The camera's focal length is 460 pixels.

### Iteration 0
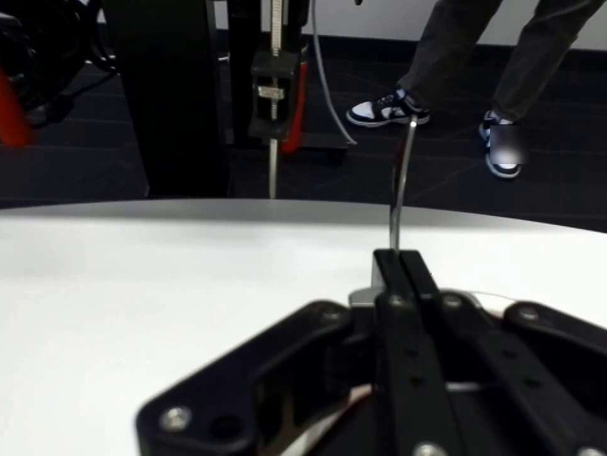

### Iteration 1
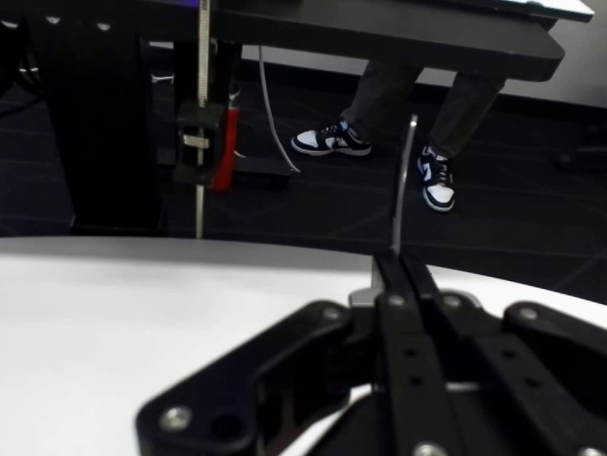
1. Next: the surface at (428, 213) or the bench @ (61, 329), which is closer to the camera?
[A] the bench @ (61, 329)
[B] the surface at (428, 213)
A
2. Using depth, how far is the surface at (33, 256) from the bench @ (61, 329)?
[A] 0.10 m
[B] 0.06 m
B
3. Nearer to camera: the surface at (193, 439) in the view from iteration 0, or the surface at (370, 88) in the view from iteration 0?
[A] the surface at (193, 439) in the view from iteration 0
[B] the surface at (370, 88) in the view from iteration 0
A
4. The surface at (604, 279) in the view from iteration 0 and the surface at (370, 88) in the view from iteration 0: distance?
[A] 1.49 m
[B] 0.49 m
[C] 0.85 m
A
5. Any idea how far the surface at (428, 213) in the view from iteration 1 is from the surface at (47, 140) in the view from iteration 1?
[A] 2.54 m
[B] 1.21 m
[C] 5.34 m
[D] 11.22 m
B
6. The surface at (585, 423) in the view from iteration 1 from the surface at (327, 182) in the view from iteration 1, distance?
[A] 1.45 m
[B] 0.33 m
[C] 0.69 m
A
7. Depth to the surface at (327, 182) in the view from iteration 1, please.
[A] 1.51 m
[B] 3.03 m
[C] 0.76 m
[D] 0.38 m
A
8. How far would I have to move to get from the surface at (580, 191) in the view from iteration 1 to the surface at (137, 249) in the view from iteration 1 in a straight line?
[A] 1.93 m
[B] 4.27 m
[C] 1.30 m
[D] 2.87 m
A
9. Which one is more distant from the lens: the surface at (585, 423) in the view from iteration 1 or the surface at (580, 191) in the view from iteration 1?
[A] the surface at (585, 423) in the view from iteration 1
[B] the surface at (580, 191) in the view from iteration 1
B
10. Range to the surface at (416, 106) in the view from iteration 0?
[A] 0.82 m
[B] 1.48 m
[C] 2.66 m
B
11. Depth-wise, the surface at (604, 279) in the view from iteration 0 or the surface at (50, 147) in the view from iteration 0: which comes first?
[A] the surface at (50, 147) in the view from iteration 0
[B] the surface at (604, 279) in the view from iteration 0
B
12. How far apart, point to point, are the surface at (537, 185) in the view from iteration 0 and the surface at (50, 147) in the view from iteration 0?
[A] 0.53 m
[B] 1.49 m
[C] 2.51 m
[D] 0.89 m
B
